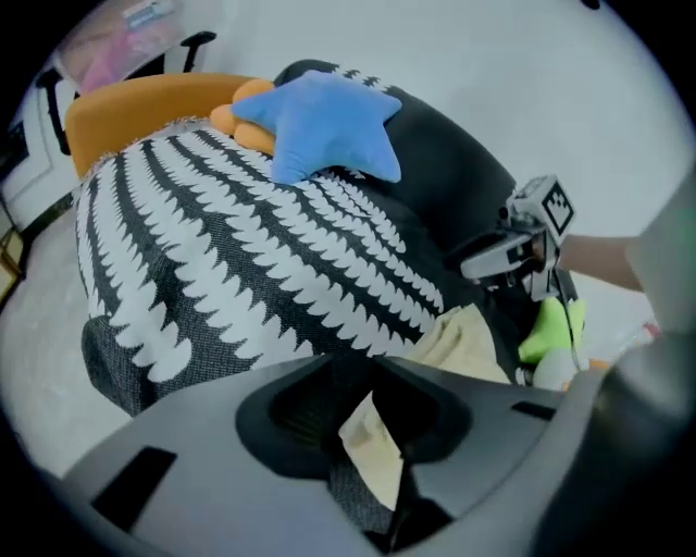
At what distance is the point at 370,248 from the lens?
0.238m

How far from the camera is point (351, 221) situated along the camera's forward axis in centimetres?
25.0

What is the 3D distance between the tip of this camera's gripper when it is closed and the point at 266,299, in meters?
0.091

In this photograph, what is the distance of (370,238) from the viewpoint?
25.0cm

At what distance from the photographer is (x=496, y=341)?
301 millimetres

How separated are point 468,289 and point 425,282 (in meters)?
0.194

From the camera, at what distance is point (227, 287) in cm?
12.0

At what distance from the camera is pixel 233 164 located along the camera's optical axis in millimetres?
211

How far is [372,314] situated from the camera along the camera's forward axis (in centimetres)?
17.9

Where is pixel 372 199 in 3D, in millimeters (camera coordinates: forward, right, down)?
(347, 50, -178)

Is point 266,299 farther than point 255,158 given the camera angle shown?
No

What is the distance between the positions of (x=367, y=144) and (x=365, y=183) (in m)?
0.118

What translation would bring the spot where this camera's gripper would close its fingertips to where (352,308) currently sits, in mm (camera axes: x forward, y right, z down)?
(61, -5, -22)

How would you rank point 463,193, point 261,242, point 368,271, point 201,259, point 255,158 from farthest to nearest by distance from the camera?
point 463,193
point 255,158
point 368,271
point 261,242
point 201,259

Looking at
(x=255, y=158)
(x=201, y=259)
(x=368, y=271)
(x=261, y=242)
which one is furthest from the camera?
(x=255, y=158)

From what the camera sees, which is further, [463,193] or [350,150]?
[463,193]

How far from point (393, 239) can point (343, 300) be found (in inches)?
6.96

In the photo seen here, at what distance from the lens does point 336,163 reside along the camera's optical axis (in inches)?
10.60

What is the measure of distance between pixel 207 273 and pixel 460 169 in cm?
51.5

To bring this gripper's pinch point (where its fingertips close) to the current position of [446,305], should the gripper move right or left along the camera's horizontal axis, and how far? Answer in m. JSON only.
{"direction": "right", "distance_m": 0.171}

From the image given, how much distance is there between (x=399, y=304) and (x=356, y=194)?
9.96 inches

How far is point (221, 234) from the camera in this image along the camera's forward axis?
0.136 meters

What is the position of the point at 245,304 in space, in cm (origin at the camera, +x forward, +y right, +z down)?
(12.3, -8.8, 2.1)

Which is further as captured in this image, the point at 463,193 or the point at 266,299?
the point at 463,193

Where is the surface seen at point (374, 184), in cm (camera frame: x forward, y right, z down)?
(38.2, 6.2, -24.0)

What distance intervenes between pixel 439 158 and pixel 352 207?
27.3 centimetres
